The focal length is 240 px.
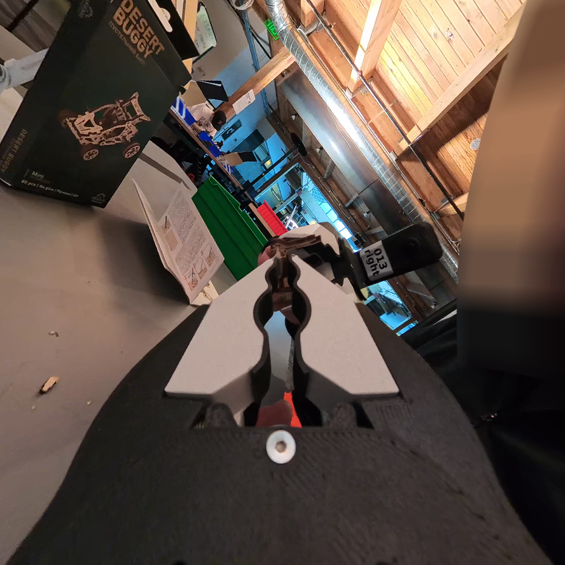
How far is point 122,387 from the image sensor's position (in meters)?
0.065

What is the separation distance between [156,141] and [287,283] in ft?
10.710

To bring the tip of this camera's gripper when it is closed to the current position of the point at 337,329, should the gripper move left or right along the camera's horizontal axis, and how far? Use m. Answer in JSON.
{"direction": "right", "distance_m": 0.019}

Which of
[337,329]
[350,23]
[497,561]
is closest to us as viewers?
[497,561]

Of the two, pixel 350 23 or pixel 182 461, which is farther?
pixel 350 23

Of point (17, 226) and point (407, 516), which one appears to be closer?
point (407, 516)

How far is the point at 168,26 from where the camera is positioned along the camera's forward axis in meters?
0.222

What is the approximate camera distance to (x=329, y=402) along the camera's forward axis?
2.65 inches

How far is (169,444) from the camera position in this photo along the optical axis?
0.050 metres

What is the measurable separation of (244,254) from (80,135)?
0.371m

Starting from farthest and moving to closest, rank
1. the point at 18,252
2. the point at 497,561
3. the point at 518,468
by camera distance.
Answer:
1. the point at 518,468
2. the point at 18,252
3. the point at 497,561

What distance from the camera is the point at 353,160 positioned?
430.5cm

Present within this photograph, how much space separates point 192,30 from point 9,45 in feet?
0.989

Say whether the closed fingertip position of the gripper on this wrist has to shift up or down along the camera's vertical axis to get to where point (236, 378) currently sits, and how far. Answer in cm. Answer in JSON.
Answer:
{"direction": "down", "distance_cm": 4.2}

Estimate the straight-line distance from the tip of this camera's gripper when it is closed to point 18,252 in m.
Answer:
0.189

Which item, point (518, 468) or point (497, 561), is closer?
point (497, 561)

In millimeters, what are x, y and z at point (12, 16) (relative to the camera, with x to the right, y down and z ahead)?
(-2726, -2688, 2391)

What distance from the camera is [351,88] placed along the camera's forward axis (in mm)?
3736

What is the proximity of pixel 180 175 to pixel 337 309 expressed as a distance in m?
0.887

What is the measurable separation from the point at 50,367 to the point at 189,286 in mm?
186

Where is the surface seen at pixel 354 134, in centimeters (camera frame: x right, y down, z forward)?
(113.1, -234.4, 374.3)

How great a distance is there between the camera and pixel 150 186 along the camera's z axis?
0.482 meters

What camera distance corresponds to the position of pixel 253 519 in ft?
0.132

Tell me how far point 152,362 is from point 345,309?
6.8 cm

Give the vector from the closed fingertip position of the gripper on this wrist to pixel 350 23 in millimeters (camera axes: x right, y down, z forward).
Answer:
(992, -3739, 3287)

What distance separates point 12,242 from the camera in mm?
170

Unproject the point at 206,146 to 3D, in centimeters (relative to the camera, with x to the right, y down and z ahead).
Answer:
(-96.2, -171.8, 298.6)
